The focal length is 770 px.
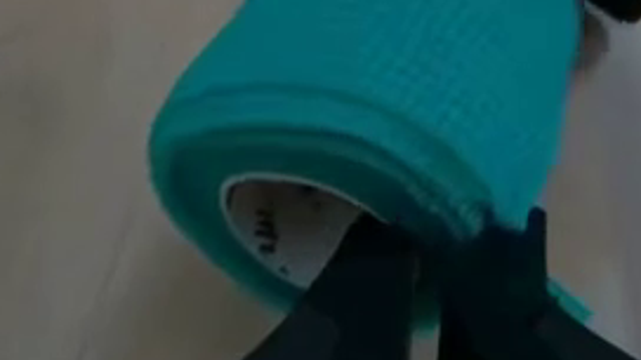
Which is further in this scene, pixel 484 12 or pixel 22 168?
pixel 22 168

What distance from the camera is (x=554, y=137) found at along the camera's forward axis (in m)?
0.118

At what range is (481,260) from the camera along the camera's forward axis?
0.285 feet

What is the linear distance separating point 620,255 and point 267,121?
126 millimetres

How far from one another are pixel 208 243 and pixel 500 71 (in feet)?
0.173

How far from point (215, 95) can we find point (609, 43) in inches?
6.90

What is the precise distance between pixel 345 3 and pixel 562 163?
11.2cm

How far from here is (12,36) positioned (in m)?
0.161

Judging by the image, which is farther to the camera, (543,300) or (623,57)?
(623,57)

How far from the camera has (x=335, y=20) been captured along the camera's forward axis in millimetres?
107

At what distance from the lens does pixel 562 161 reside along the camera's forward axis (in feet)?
0.663

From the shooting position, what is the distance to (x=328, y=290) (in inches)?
3.08

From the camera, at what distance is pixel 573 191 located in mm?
198

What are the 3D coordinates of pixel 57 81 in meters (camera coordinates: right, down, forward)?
(-0.055, -0.021, 0.159)

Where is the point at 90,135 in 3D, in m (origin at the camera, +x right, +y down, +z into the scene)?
(-0.046, -0.009, 0.155)

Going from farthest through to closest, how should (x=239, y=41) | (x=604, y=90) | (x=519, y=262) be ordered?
(x=604, y=90) > (x=239, y=41) > (x=519, y=262)

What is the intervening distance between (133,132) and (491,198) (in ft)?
0.284

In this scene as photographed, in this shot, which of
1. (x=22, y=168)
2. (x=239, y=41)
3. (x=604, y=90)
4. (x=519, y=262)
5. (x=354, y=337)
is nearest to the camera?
(x=354, y=337)

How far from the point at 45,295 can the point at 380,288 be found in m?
0.080

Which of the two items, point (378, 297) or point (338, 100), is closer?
point (378, 297)

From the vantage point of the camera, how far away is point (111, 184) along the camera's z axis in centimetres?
15.1

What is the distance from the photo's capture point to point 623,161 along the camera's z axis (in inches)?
8.32

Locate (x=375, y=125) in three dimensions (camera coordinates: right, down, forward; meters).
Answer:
(0.007, -0.007, 0.097)
